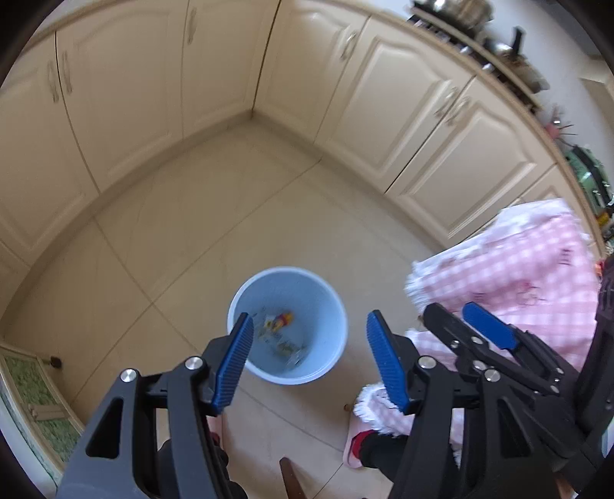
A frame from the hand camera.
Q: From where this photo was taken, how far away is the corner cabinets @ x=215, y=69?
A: That's 664 mm.
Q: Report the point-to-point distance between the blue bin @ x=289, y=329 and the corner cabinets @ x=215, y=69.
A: Close to 1012 mm.
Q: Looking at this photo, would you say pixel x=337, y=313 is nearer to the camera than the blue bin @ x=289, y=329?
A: yes
